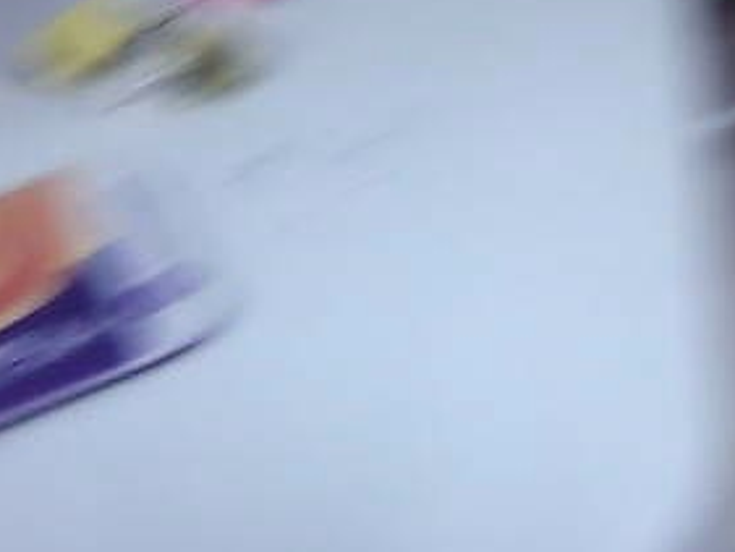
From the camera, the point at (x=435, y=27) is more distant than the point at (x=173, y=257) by 6.6cm.
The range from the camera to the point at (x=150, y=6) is 33.6cm.
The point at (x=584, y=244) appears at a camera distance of 23.6cm.
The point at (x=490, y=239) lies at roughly 24.1cm from the camera.
